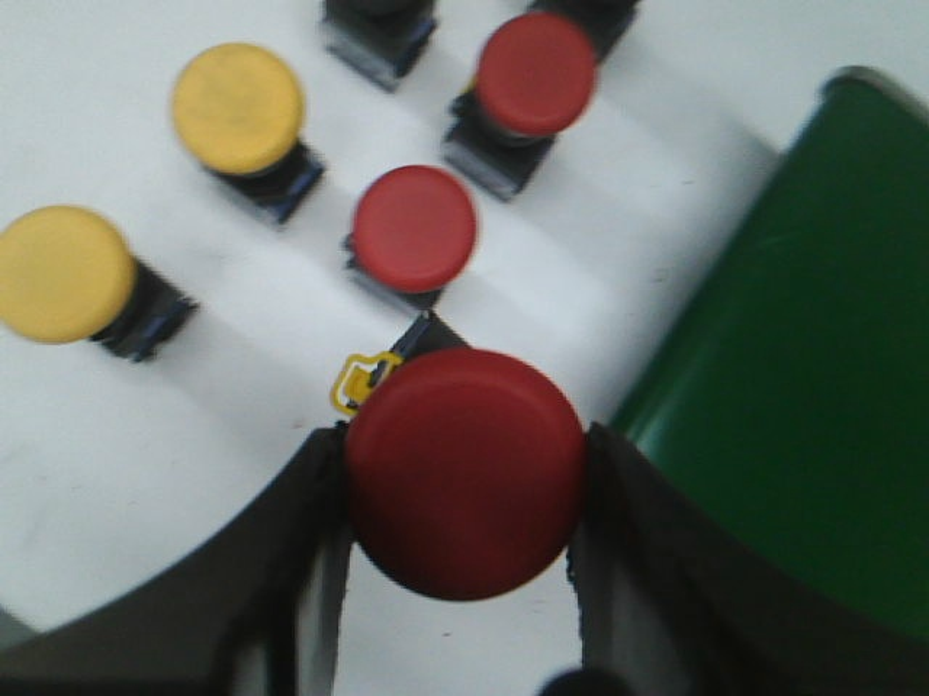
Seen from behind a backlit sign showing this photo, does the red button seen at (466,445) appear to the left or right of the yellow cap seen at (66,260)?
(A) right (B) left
B
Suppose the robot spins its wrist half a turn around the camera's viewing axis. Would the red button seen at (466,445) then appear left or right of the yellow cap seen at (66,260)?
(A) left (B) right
A
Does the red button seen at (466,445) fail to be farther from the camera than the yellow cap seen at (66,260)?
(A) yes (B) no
A
